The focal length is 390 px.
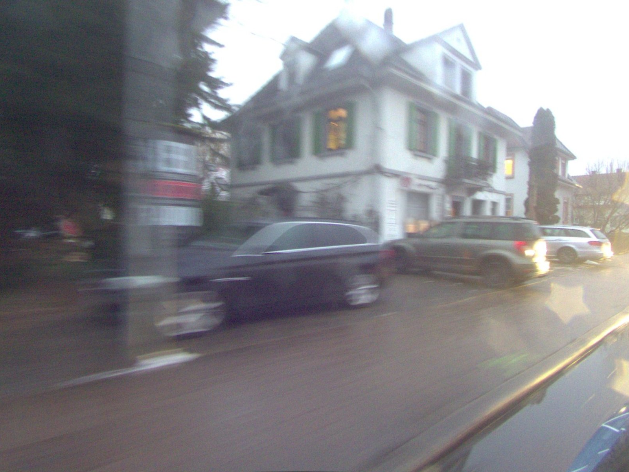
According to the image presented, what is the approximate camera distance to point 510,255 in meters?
9.00

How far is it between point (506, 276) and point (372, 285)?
16.3ft

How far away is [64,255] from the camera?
14.7 m

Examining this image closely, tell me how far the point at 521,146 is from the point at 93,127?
27.6m

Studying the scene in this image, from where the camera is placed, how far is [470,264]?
9.66 m

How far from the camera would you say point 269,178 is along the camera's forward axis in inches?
713

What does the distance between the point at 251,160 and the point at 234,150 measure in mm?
1230

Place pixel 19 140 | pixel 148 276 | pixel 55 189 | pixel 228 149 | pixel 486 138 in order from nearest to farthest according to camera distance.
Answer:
1. pixel 148 276
2. pixel 19 140
3. pixel 55 189
4. pixel 486 138
5. pixel 228 149

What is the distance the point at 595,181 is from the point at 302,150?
2149cm

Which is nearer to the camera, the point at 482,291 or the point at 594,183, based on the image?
the point at 482,291

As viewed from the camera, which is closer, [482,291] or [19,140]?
[19,140]

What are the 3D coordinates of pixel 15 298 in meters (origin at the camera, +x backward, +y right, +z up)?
(-5.83, -4.57, -0.91)

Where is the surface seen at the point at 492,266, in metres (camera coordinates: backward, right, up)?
(-9.29, 4.17, -0.69)

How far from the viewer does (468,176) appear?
54.5 feet

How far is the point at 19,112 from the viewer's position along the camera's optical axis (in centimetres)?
489

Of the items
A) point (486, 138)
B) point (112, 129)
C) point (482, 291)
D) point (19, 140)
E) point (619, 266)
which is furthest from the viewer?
point (486, 138)

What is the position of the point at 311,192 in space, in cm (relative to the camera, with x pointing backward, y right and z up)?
(-1601, -12, 173)

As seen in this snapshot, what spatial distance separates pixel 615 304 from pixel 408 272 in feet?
15.0

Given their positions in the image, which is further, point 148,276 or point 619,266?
point 619,266

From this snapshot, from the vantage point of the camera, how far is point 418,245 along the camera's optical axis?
10.6m

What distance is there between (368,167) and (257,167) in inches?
270

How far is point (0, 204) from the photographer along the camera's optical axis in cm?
597

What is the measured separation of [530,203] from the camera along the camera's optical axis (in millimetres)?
21858
